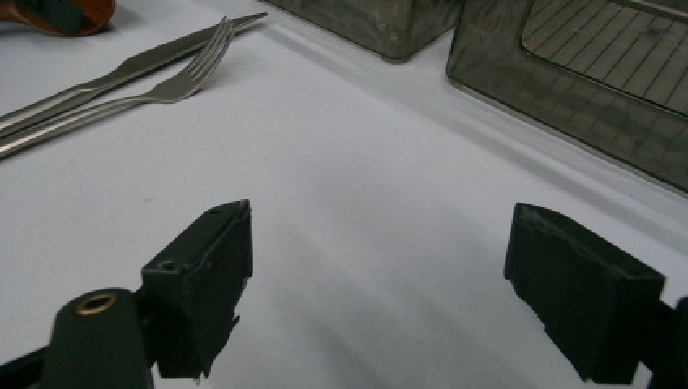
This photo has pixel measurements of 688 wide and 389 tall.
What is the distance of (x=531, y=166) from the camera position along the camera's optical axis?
0.16 meters

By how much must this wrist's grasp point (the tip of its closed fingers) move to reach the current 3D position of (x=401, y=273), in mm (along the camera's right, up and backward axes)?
(12, -22, -18)

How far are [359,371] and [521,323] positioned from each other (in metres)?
0.06

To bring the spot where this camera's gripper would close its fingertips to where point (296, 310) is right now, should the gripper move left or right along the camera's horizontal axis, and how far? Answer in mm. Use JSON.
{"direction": "left", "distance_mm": 25}

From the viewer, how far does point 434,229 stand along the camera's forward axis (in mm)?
141

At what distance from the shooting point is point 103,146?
0.588 ft

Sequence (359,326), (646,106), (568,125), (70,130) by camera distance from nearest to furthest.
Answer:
(359,326)
(646,106)
(568,125)
(70,130)

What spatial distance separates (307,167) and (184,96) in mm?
92

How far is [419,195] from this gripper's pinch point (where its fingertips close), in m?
0.05

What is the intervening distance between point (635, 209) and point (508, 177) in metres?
0.05

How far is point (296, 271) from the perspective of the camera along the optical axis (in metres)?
0.13

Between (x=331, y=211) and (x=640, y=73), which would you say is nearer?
(x=331, y=211)

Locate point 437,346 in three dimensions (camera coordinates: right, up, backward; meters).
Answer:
(0.030, -0.049, -0.114)

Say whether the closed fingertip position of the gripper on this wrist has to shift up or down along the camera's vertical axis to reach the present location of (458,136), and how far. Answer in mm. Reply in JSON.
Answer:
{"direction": "up", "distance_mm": 35}

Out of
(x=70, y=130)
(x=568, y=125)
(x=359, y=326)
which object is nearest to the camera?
(x=359, y=326)

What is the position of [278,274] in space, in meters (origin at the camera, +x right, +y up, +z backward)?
(-0.024, -0.030, -0.132)

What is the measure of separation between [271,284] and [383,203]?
0.184 feet

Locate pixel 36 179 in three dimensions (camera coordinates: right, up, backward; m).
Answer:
(-0.147, 0.007, -0.167)

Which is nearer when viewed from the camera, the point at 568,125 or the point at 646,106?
the point at 646,106

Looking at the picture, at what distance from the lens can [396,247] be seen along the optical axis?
137mm

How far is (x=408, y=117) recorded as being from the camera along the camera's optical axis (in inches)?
7.18

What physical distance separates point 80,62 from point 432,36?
0.23 m

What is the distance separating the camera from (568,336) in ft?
0.24

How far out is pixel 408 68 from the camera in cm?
20.9

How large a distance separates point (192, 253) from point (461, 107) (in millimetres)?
161

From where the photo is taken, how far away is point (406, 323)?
119 millimetres

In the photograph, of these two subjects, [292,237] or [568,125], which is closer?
[292,237]
